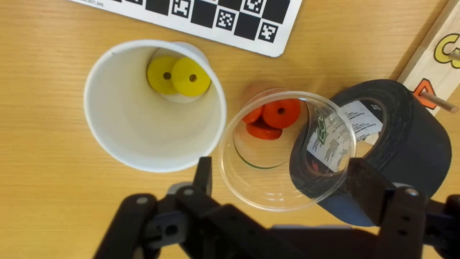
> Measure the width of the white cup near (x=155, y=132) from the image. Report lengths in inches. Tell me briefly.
Measured across, the white cup near (x=155, y=132) comes to 3.4 inches.
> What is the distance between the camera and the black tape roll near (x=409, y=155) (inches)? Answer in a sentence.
Relative to the camera, the black tape roll near (x=409, y=155) sits at a depth of 7.0 inches.
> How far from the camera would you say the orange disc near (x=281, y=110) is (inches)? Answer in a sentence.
The photo places the orange disc near (x=281, y=110) at a depth of 10.2 inches.
